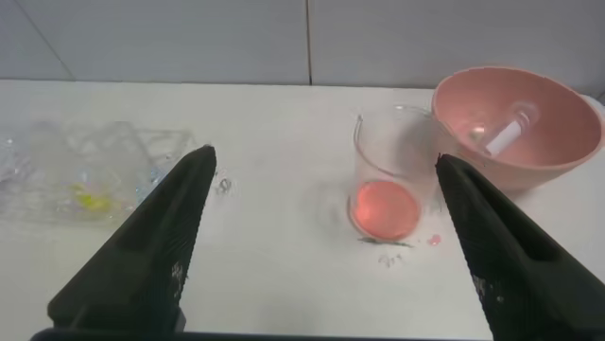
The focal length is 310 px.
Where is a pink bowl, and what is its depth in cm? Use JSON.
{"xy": [560, 143], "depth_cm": 31.8}
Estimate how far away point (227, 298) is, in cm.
27.6
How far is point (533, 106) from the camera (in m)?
0.342
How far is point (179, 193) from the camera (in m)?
0.092
